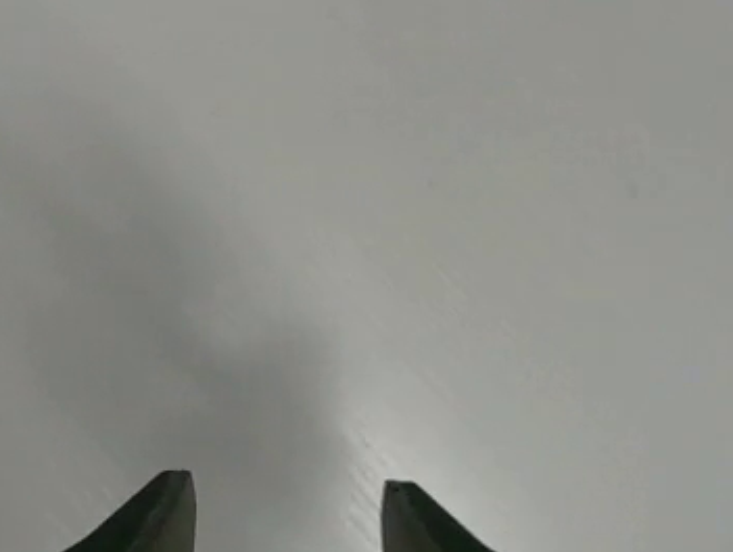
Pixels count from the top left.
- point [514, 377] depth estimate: 33.5 centimetres.
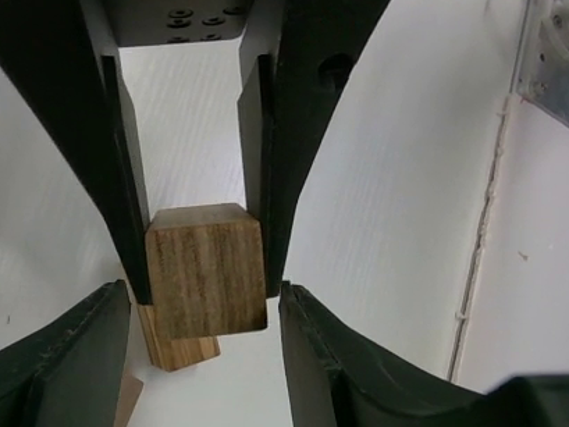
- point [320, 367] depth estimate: 8.8 centimetres.
